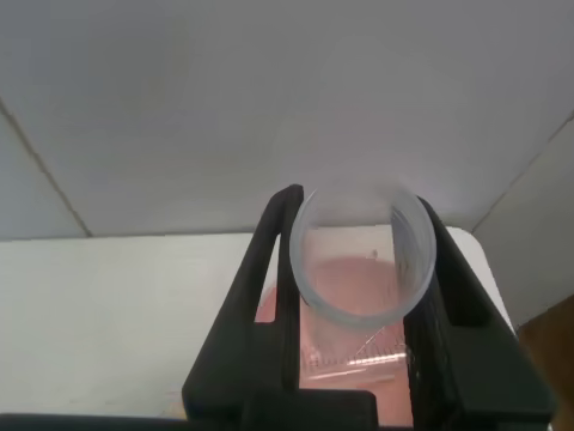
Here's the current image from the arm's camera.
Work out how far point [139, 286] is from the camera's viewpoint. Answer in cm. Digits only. 35
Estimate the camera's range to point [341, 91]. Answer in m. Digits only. 0.25
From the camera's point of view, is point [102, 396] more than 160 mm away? yes
